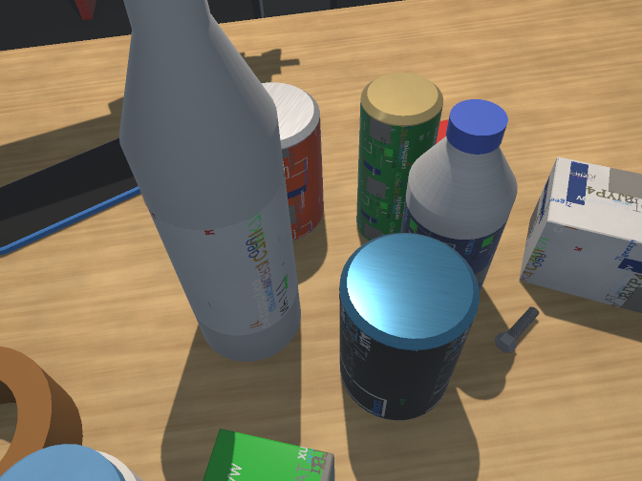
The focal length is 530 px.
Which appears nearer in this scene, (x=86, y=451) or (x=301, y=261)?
(x=86, y=451)

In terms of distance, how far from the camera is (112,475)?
22.4 cm

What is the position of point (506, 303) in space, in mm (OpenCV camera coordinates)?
(138, 47, 401)

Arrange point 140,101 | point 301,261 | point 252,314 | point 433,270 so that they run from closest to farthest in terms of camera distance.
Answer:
point 140,101 < point 433,270 < point 252,314 < point 301,261

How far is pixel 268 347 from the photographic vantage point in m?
0.37

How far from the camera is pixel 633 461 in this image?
1.086 feet

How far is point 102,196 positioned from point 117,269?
0.264ft

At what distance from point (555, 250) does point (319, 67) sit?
0.34 meters

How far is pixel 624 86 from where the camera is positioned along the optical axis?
552 millimetres

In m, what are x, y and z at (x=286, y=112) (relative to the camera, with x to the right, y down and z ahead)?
(-0.025, -0.090, 0.374)

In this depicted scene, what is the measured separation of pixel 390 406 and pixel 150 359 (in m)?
0.17

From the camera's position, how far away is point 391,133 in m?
0.34

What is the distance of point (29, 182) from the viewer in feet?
1.59

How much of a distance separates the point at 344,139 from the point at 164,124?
31.4 centimetres

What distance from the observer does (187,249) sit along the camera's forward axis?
275 millimetres

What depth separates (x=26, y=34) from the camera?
2.21 meters
